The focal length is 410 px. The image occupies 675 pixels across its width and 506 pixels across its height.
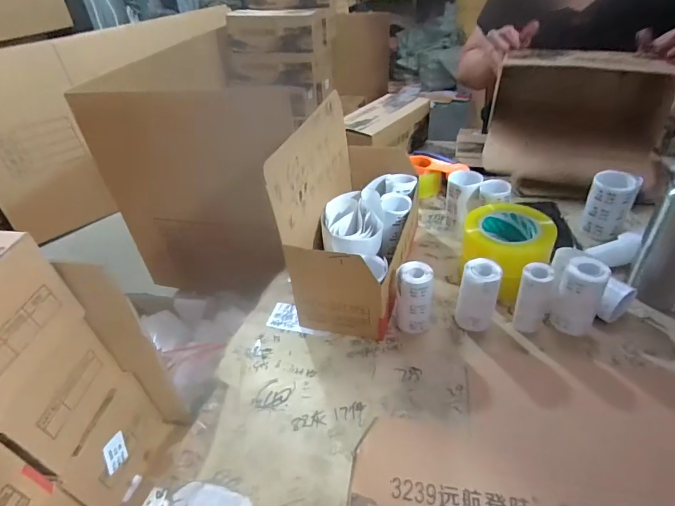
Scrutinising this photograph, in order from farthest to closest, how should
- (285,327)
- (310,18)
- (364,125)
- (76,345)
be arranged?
1. (310,18)
2. (364,125)
3. (285,327)
4. (76,345)

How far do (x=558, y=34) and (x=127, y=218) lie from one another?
1247 mm

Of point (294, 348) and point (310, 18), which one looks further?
point (310, 18)

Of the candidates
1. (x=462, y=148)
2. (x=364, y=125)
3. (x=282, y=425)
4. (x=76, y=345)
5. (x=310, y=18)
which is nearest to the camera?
(x=76, y=345)

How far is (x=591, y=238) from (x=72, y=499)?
0.823m

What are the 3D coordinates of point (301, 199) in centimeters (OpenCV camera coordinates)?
(-5.0, -7.4, 56.6)

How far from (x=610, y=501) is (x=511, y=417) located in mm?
112

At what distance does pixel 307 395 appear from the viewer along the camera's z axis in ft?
1.717

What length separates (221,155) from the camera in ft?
3.920

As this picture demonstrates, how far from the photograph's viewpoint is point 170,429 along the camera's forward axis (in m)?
0.577

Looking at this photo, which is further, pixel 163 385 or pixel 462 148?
pixel 462 148

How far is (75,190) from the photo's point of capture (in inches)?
92.49

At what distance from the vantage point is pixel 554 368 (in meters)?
0.525

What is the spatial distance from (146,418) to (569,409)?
0.523 meters

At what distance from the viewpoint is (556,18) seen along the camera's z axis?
3.392ft

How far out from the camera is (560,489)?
42.9cm

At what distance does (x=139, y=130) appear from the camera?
109.2 cm

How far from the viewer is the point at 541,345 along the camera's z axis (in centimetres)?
55.4

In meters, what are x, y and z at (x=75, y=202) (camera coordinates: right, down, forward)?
(-1.534, -0.292, 2.374)

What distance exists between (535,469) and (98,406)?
488mm

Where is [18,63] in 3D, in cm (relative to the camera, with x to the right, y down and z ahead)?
(-172.6, -102.4, 218.3)

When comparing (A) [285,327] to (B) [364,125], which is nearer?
(A) [285,327]
